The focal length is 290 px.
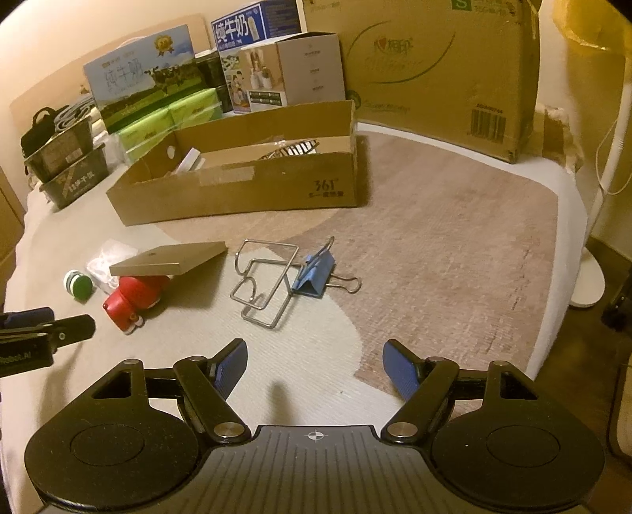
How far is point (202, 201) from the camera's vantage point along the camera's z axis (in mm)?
316

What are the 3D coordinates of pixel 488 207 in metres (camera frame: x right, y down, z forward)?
(0.188, -0.072, 0.278)

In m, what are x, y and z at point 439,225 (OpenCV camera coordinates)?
(0.122, -0.047, 0.269)

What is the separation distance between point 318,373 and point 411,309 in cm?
8.3

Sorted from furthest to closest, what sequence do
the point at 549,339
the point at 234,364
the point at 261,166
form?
the point at 261,166 > the point at 549,339 > the point at 234,364

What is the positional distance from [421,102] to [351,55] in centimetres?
14.9

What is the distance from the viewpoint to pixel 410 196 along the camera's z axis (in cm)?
31.0

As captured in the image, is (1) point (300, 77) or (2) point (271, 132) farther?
(2) point (271, 132)

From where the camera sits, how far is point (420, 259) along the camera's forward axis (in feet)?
0.80

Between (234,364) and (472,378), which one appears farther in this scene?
(234,364)

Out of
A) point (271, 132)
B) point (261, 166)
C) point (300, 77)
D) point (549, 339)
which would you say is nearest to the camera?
point (549, 339)

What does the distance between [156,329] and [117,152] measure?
0.62 meters

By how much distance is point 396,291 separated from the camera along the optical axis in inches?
8.83

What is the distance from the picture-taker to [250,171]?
11.15 inches

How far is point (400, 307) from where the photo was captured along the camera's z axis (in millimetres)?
214

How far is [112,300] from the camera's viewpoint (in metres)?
0.22

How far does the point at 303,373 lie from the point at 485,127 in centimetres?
40.2

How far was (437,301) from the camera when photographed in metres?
0.21

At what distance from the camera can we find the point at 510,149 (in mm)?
327

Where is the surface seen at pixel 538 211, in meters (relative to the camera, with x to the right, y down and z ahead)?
(0.255, -0.071, 0.262)

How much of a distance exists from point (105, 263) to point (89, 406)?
0.28 metres

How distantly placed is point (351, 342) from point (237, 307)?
0.10m

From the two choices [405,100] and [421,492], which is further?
[405,100]
